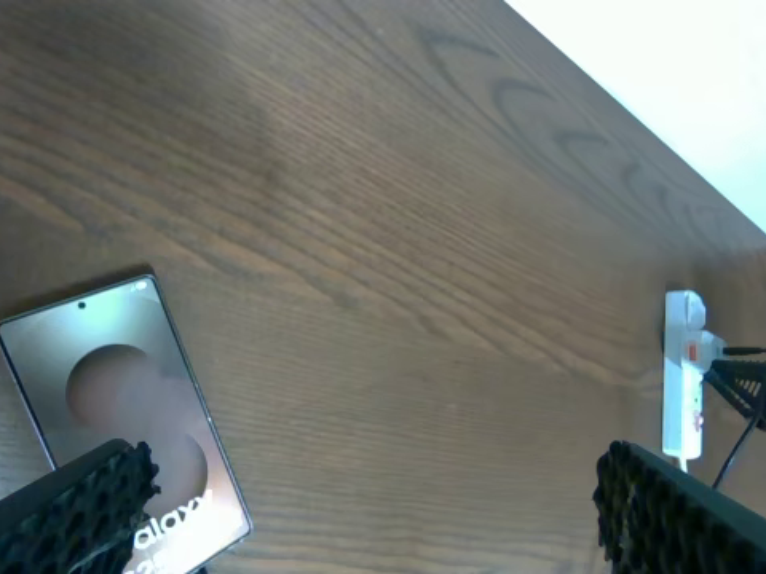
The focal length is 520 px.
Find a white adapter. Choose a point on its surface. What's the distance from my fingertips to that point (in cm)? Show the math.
Where the fingertips would meet: pixel (370, 471), depth ≈ 9.5 cm
White adapter: pixel (693, 348), depth ≈ 62.5 cm
Ahead = object depth - fingertip depth = 62.5 - 9.5 = 53.0 cm
Right of the fingertips ≈ 38.7 cm
Down from the fingertips ≈ 4.0 cm
Total distance = √(ahead² + right² + down²) = √(53.0² + 38.7² + 4.0²) = 65.7 cm
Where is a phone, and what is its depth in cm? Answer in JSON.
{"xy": [93, 351], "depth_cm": 26.8}
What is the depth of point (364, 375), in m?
0.377
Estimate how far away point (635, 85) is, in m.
0.618
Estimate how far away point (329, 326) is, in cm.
36.4
